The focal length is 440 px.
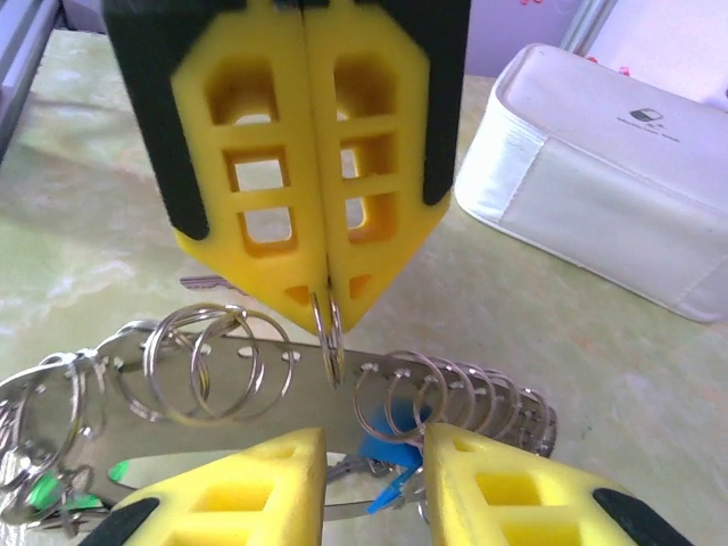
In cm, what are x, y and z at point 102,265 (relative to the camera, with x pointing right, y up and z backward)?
(-16.0, 0.5, -26.5)

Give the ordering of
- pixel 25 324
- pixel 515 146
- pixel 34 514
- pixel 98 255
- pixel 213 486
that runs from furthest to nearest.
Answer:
pixel 515 146 > pixel 98 255 > pixel 25 324 > pixel 34 514 > pixel 213 486

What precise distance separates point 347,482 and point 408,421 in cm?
12.1

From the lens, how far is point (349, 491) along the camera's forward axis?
0.210 meters

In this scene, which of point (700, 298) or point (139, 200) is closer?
point (139, 200)

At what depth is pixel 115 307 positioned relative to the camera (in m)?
0.248

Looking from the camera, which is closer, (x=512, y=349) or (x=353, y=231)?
(x=353, y=231)

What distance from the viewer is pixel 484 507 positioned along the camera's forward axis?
0.198 ft

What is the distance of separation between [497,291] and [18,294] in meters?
0.302

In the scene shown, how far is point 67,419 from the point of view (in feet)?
0.296

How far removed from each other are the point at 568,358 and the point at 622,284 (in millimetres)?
107

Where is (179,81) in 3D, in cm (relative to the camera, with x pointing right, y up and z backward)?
(-2.6, 2.7, -6.2)

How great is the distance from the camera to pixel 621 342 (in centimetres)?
32.2

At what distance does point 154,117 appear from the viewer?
0.209 ft

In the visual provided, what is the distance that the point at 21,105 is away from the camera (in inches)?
13.93

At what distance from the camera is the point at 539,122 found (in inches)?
13.01

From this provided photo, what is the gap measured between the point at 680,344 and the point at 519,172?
0.181m

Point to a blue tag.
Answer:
[393,461]
